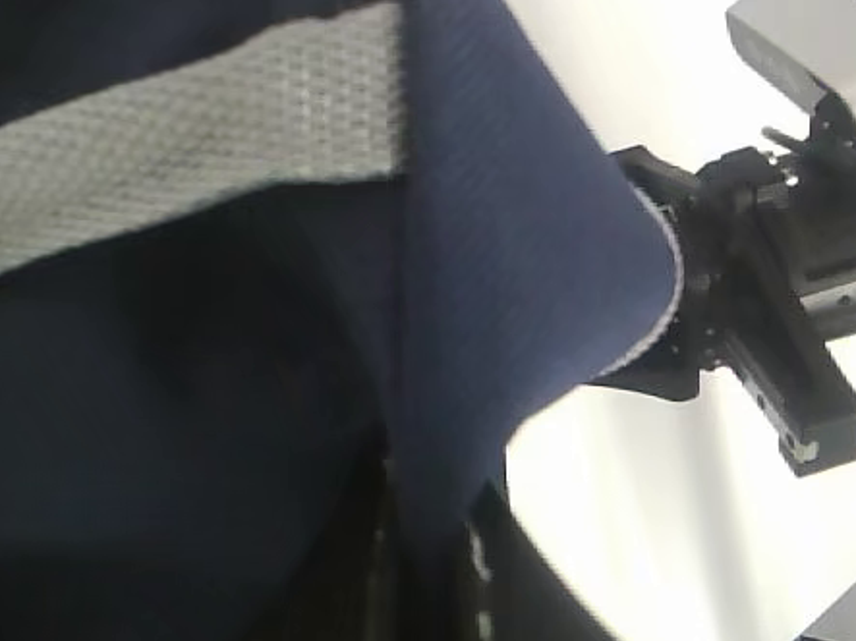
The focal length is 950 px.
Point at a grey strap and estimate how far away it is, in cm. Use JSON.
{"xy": [302, 103], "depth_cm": 9.5}
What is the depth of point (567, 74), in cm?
49.4
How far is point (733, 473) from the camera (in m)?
0.59
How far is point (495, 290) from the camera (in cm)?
9.5
